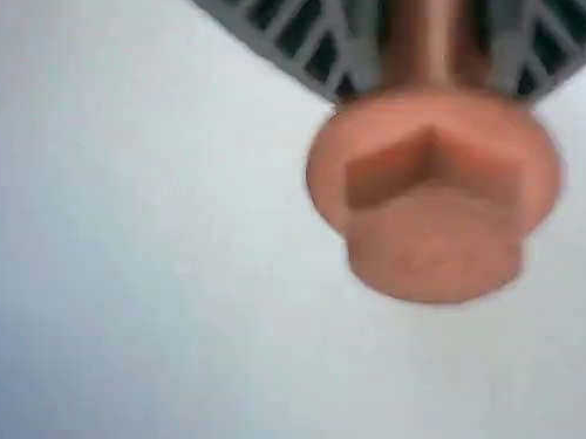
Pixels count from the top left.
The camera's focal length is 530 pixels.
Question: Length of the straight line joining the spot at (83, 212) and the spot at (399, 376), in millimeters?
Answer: About 119 millimeters apart.

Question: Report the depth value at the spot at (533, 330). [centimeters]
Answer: About 17.2 centimeters.

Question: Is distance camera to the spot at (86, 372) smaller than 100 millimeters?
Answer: no

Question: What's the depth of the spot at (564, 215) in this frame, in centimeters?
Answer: Maybe 15.4 centimeters.

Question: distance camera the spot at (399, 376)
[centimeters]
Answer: About 18.5 centimeters.

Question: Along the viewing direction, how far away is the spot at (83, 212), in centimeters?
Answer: Roughly 16.6 centimeters.

